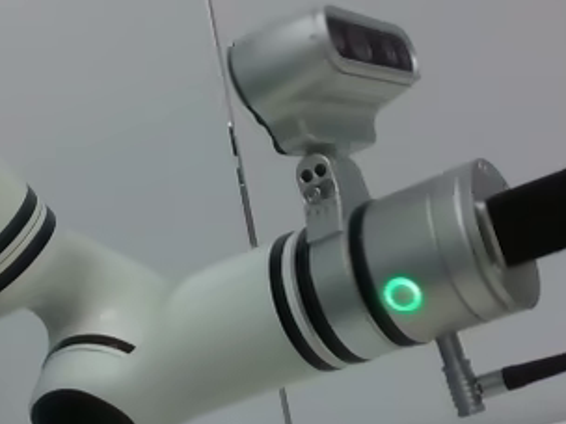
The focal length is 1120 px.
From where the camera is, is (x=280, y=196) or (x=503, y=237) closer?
(x=503, y=237)

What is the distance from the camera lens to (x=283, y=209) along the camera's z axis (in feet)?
2.822

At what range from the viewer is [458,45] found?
87.0 cm

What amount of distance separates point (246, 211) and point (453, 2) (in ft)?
0.718

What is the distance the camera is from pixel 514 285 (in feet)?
1.515

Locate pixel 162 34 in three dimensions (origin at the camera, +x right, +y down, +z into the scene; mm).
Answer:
(-89, -132, 844)

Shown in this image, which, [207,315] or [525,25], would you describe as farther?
[525,25]

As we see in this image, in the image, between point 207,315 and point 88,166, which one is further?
point 88,166

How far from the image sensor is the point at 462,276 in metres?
0.457

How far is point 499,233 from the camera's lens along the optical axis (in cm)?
45.7

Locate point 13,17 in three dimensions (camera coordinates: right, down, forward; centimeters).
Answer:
(-19.8, -14.3, 83.1)

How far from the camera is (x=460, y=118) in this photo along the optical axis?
0.873 m

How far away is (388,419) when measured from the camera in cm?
87.9

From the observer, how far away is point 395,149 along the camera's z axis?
86.9 centimetres

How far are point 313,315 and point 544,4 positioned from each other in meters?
0.476

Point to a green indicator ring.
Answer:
(403, 296)

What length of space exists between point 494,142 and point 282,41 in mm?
438

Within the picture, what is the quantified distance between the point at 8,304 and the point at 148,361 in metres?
0.069
